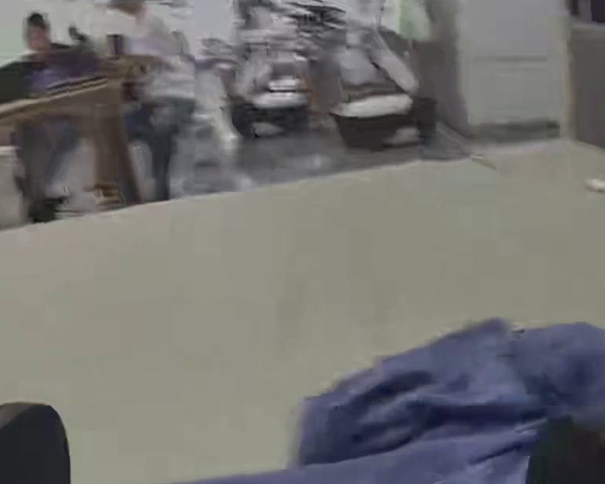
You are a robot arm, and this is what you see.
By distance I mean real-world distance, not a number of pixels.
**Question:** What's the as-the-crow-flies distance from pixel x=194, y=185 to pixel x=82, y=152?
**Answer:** 0.73 metres.

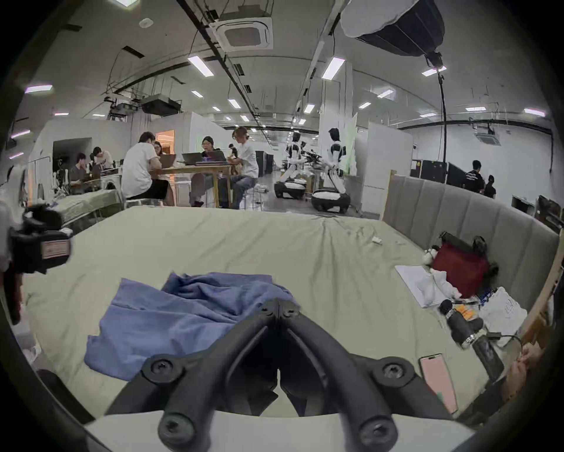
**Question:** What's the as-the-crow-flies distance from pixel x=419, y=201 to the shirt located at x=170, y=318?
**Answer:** 1.11 metres.

